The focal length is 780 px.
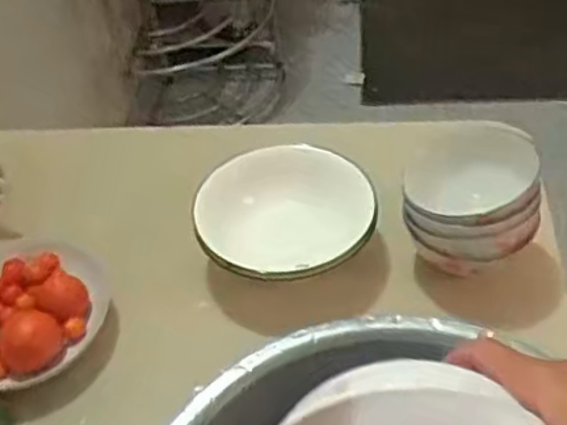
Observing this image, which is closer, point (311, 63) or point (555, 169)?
point (555, 169)

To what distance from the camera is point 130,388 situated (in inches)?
31.49

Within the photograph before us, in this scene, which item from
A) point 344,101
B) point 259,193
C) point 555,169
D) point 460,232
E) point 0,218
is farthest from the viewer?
point 344,101

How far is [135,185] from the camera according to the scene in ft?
3.134

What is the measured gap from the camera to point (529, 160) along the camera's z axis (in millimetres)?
711

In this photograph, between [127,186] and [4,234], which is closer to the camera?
[4,234]

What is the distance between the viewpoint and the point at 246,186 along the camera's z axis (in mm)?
771

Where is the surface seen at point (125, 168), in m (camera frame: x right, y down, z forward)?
(-0.193, -0.054, 0.953)

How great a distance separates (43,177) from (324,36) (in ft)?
3.846

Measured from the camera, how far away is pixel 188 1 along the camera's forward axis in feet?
5.722

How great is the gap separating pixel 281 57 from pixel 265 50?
43 millimetres

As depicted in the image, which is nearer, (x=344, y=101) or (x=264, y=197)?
(x=264, y=197)

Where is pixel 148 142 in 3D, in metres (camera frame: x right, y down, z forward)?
(-0.165, -0.086, 0.957)

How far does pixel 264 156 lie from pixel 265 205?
5.3 centimetres

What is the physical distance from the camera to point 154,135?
3.142 feet

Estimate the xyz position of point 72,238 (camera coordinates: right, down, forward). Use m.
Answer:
(-0.248, 0.030, 0.922)

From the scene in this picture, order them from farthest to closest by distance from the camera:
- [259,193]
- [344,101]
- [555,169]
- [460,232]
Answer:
[344,101], [555,169], [259,193], [460,232]

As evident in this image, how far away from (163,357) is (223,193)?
19.2 centimetres

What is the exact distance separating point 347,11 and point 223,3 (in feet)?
1.450

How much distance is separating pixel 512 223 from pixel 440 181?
98 mm

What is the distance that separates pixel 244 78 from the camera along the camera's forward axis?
1.833 m

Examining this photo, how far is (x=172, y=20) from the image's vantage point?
1.797 metres

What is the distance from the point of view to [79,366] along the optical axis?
2.311ft
